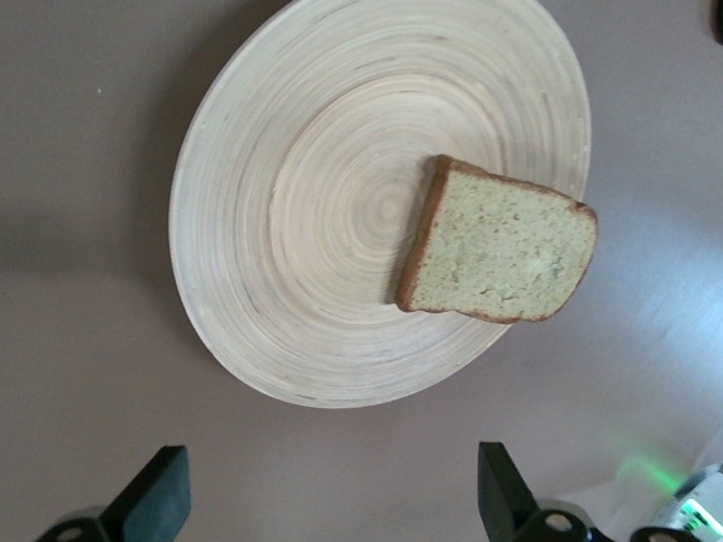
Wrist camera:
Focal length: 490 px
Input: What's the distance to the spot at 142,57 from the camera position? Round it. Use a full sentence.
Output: In camera coordinates, the spot at 142,57 has a depth of 25 centimeters.
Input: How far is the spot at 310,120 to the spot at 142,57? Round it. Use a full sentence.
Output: The vector from the spot at 310,120 to the spot at 142,57 has a length of 9 centimeters.
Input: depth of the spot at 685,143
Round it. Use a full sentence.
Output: In camera coordinates, the spot at 685,143 has a depth of 48 centimeters.
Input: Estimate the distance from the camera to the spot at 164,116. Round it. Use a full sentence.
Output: The spot at 164,116 has a depth from the camera of 27 centimeters.
